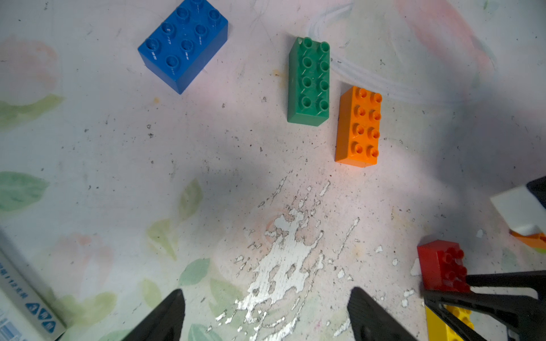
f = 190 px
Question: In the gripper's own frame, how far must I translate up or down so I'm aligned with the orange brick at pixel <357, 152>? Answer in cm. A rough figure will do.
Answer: 3 cm up

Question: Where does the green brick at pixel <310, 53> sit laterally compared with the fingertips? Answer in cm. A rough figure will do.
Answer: 4 cm to the right

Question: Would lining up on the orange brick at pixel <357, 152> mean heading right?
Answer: Yes

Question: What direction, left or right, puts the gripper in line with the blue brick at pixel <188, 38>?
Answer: Left

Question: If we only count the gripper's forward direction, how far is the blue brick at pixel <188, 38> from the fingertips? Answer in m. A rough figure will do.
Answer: Around 0.11 m

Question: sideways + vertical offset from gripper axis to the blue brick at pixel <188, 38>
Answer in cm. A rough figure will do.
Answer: 6 cm to the left, 11 cm up

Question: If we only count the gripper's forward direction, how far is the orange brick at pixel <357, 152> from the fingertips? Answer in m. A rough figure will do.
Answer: Around 0.10 m

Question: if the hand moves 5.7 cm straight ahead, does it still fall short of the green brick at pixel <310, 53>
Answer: Yes

